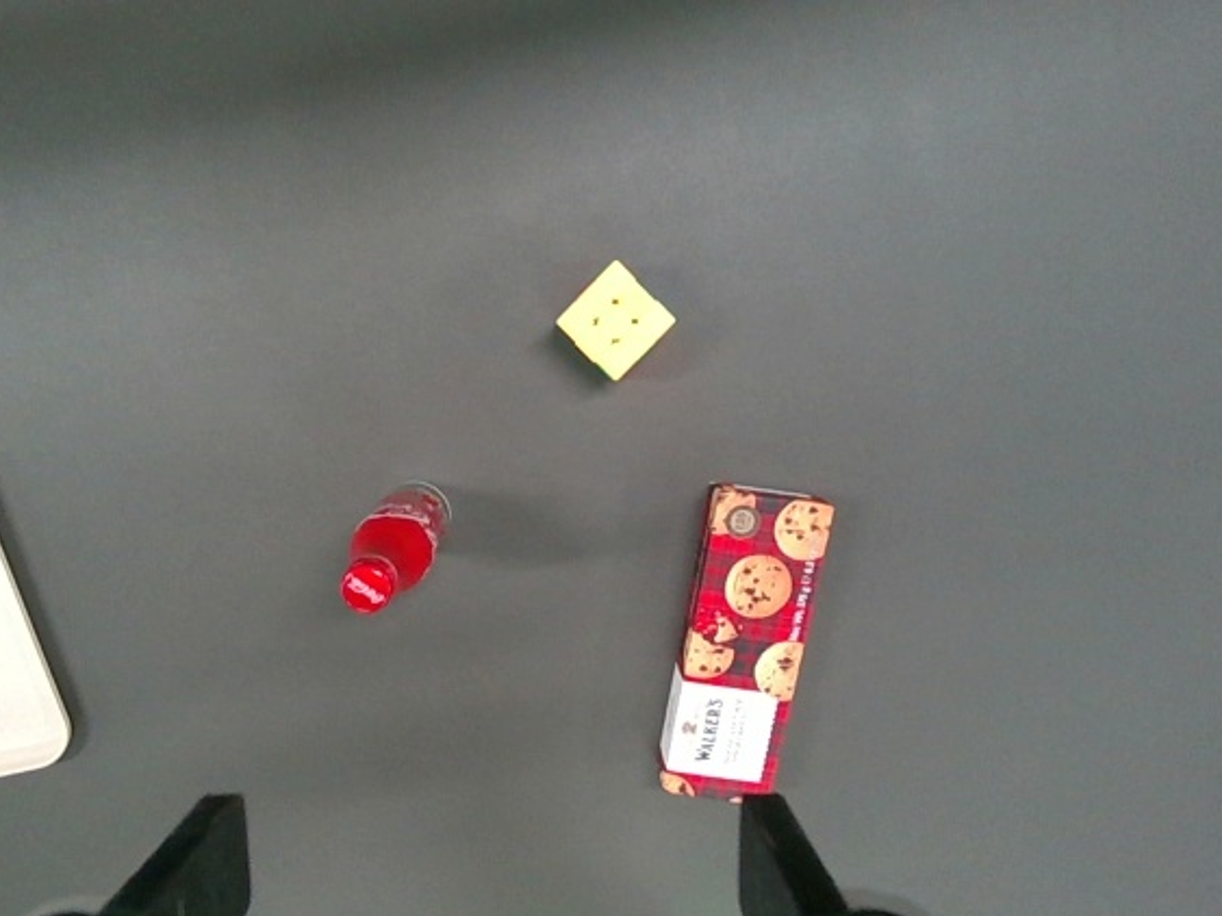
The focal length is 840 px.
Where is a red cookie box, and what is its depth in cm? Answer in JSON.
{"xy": [760, 554], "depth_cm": 59.5}
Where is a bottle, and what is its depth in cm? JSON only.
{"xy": [393, 541], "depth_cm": 49.7}
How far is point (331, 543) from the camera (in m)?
0.637
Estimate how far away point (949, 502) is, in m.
0.626
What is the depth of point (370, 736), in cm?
67.2
